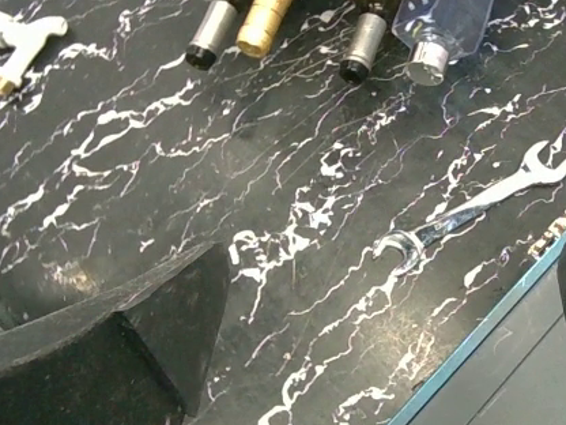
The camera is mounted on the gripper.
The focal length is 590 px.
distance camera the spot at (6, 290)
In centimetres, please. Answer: about 63.7 cm
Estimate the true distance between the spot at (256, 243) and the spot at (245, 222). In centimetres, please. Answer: about 2.5 cm
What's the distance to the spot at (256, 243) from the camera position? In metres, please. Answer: about 0.605 m
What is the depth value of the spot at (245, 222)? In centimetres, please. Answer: about 61.5 cm
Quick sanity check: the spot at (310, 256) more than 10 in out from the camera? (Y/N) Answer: Y
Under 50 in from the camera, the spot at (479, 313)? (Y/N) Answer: Y
